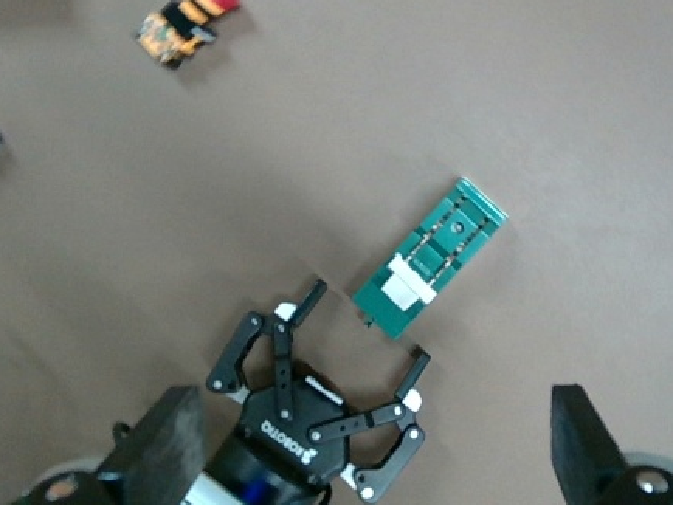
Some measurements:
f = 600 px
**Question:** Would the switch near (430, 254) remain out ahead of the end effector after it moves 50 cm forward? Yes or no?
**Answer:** no

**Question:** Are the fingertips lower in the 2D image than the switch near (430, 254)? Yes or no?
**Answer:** yes

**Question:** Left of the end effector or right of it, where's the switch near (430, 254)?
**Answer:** right

